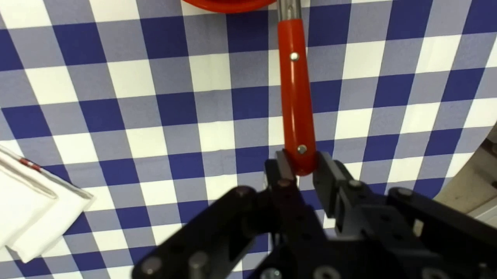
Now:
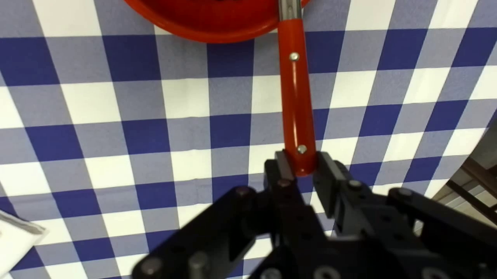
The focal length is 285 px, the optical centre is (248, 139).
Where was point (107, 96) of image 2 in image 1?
[144, 72]
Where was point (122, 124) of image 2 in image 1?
[157, 98]
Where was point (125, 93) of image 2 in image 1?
[159, 69]
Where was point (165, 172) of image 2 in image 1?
[194, 143]
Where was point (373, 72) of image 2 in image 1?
[382, 42]
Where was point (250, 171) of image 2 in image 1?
[270, 143]
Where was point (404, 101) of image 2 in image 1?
[417, 71]
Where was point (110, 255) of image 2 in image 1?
[147, 224]
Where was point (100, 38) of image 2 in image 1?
[139, 21]
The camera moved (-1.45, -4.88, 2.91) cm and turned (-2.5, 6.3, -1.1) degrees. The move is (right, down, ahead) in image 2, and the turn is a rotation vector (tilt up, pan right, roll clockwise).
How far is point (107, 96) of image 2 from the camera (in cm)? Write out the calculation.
In image 1: (144, 72)
Lens distortion: small
With the camera's turn undone = (144, 72) rotated by (2.5, -6.3, 1.1) degrees = (107, 53)
Disparity in y = 53 - 96 = -43 px
Pixels from centre = 53 - 139 = -86 px
Depth = (focal length × move down - pixels from centre × move ahead) / disparity = (285 × (-4.88) - (-86) × 2.91) / (-43) = (-1390.8 - (-250.26)) / (-43) = -1140.54 / (-43) = 26.5 cm
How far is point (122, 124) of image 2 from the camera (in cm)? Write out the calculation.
In image 1: (157, 98)
Lens distortion: small
With the camera's turn undone = (157, 98) rotated by (2.5, -6.3, 1.1) degrees = (121, 81)
Disparity in y = 81 - 124 = -43 px
Pixels from centre = 81 - 139 = -58 px
Depth = (focal length × move down - pixels from centre × move ahead) / disparity = (285 × (-4.88) - (-58) × 2.91) / (-43) = (-1390.8 - (-168.78)) / (-43) = -1222.02 / (-43) = 28.4 cm
